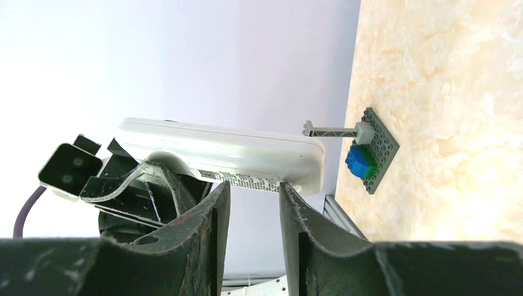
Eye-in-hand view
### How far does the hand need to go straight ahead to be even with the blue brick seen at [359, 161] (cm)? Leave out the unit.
23.5

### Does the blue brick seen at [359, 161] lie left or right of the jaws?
right

